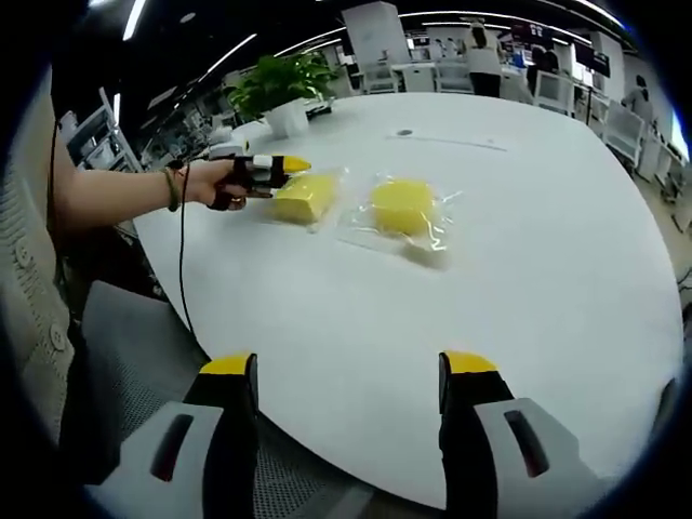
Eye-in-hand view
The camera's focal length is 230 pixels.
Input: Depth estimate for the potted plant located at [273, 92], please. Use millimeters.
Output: Approximately 578 mm.
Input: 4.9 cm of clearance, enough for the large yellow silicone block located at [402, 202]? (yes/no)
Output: No.
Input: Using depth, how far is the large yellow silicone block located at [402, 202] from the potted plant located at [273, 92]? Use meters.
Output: Approximately 0.643 m.
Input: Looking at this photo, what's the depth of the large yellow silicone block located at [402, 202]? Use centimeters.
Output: Approximately 26.7 cm.
